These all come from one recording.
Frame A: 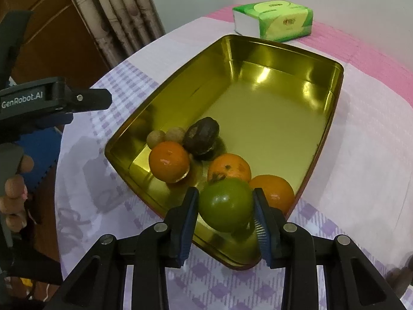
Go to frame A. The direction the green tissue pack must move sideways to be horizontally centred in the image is left.
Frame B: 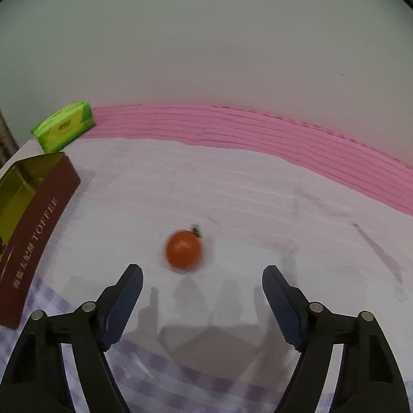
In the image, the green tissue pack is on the left.
